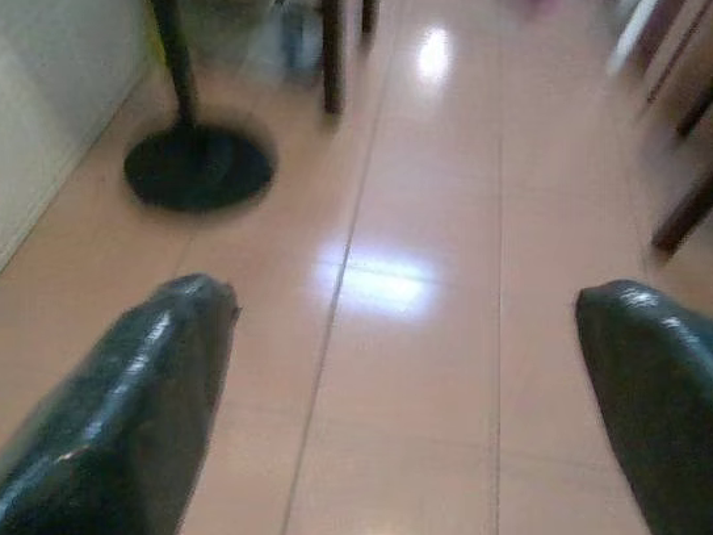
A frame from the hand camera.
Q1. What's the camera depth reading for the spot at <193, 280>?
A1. About 3.7 inches

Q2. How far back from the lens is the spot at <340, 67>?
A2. About 46.7 inches

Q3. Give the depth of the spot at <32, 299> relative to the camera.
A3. About 35.7 inches

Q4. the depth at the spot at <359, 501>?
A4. About 30.0 inches

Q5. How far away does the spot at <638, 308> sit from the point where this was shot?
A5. About 3.2 inches

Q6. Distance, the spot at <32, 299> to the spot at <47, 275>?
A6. About 1.9 inches

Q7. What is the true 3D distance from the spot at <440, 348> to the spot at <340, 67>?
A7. About 26.3 inches

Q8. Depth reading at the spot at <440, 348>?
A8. About 35.4 inches

